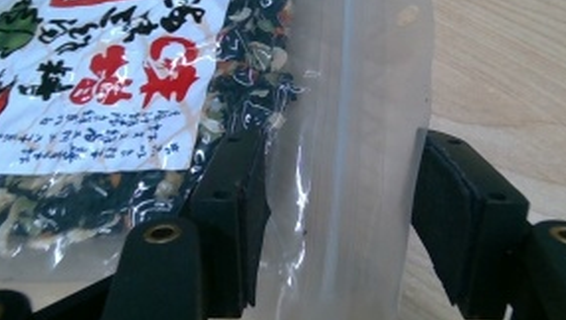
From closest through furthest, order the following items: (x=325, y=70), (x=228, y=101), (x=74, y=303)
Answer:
(x=74, y=303) < (x=228, y=101) < (x=325, y=70)

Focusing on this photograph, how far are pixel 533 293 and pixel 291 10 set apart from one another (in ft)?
0.434

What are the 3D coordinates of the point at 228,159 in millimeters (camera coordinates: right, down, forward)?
(-11, 0, 91)

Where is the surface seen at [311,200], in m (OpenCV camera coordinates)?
(0.009, 0.012, 0.131)

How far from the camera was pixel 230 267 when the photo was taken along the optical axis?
7.7cm

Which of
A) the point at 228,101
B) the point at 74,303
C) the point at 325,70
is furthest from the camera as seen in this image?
the point at 325,70

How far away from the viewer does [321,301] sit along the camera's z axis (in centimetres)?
12.0

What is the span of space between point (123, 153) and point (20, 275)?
4.7cm

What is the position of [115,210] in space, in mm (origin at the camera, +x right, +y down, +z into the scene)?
(-47, 14, 123)

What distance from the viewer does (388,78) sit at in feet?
0.519

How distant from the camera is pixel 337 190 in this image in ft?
0.430

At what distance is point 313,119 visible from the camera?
14.6 cm

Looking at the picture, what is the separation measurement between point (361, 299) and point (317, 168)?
41mm

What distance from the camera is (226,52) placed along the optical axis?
0.486 feet

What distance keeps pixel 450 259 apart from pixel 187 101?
95mm

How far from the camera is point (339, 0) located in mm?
172

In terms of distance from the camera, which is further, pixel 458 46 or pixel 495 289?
pixel 458 46

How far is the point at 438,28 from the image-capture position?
6.71 inches

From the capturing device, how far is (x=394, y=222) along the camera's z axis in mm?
123

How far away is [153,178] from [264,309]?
5.0 centimetres

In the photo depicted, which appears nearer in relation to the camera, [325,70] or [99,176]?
[99,176]

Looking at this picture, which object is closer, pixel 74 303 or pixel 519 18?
pixel 74 303

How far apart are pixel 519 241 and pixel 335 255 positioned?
0.056 metres
